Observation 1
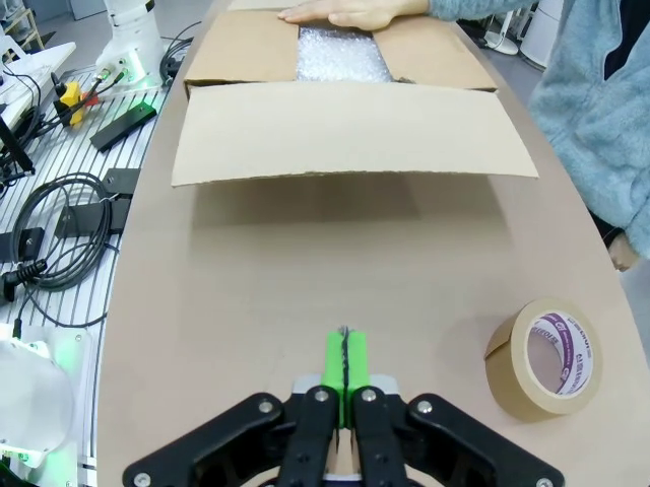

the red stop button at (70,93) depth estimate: 62.5 centimeters
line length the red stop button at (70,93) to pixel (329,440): 89.5 centimeters
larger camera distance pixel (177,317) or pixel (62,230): pixel (62,230)
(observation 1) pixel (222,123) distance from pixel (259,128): 3.7 centimeters
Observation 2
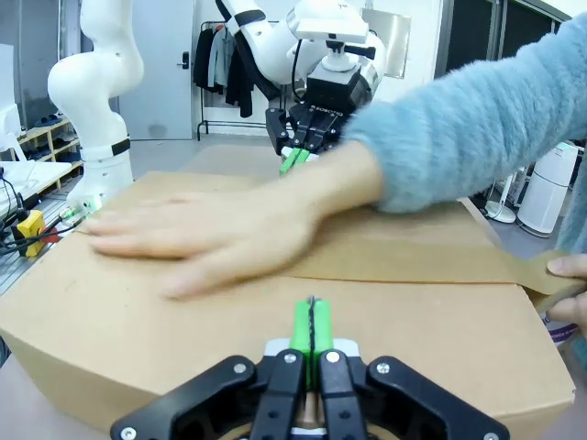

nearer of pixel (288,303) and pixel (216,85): pixel (288,303)
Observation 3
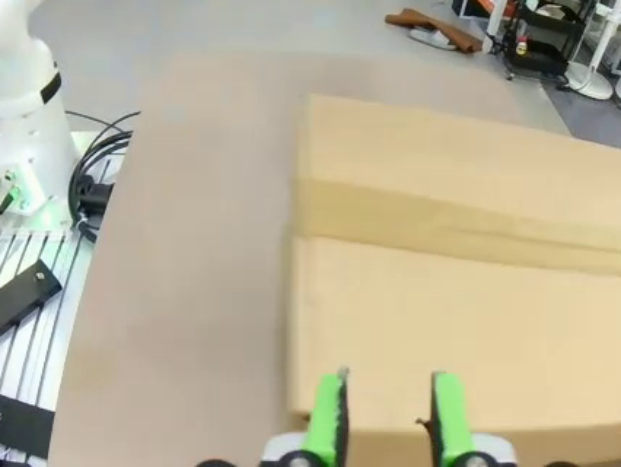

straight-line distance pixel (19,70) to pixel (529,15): 260.8 centimeters
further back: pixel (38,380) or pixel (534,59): pixel (534,59)
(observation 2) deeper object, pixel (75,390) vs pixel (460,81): pixel (460,81)
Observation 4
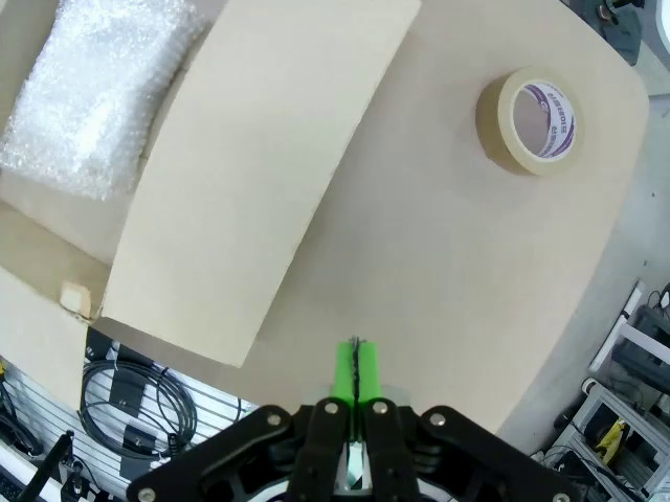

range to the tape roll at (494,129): 31.2 centimeters
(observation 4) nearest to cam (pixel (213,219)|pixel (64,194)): pixel (213,219)
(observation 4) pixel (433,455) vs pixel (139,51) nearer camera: pixel (433,455)
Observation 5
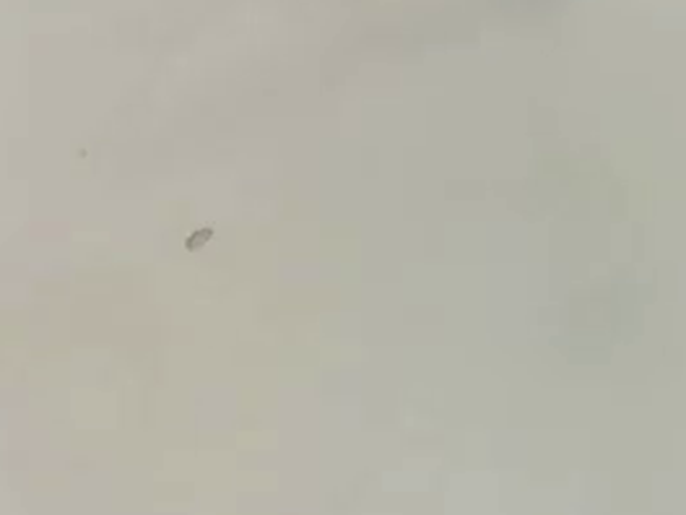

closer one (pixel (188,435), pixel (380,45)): pixel (188,435)
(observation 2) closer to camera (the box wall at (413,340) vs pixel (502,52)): the box wall at (413,340)
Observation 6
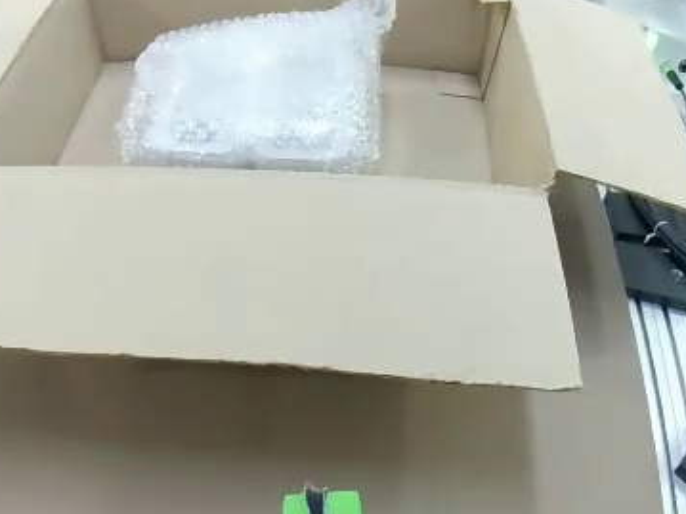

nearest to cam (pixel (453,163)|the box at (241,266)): the box at (241,266)
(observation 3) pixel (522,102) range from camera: 256.3 centimeters
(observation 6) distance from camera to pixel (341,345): 30.4 centimeters
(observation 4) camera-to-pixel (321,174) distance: 25.7 centimeters
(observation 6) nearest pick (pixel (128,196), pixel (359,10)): pixel (128,196)
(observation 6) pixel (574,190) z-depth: 53.3 centimeters
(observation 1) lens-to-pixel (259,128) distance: 30.9 centimeters
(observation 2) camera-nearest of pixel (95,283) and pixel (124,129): pixel (95,283)
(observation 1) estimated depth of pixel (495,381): 28.4 centimeters
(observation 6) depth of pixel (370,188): 37.3 centimeters
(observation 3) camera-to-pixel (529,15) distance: 245.6 centimeters
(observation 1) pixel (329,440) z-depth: 8.5 centimeters
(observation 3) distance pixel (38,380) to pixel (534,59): 291.3 centimeters
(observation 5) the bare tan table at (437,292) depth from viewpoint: 46.0 centimeters
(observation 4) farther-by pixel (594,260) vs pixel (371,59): 15.4 centimeters
